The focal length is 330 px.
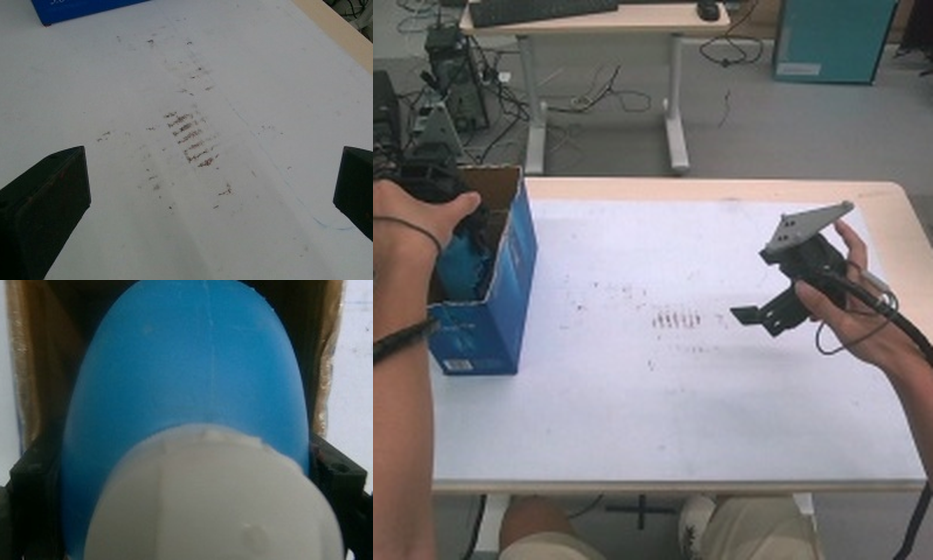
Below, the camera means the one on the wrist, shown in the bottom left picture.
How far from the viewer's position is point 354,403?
294 millimetres

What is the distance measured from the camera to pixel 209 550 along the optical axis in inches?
1.92

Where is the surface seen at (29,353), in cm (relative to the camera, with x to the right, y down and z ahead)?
(-5.2, -2.2, 10.1)

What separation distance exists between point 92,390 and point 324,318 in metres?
0.08

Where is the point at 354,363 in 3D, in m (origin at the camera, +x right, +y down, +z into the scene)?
(0.136, -0.047, 0.287)

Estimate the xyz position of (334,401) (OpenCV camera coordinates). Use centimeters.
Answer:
(12.2, -1.5, 29.1)

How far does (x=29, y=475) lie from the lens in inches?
2.69

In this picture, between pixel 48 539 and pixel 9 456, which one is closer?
pixel 48 539

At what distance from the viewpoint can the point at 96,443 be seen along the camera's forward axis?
0.07 m

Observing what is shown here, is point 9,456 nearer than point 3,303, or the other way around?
point 3,303

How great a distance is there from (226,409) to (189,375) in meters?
0.01

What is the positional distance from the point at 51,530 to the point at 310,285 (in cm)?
11.2

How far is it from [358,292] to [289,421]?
24.8cm

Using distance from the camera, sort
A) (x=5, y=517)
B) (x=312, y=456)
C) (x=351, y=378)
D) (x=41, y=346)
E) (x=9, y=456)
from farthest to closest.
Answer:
1. (x=351, y=378)
2. (x=9, y=456)
3. (x=41, y=346)
4. (x=312, y=456)
5. (x=5, y=517)

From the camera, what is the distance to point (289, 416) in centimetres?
8.0

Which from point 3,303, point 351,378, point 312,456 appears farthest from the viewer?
point 351,378

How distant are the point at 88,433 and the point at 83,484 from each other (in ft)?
0.04

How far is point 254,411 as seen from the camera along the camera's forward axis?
72 millimetres

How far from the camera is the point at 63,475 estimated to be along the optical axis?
0.07 metres

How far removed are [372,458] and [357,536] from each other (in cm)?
25.8

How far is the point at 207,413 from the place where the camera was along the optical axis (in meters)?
0.07

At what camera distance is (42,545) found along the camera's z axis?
0.07m

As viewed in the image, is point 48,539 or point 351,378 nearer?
point 48,539
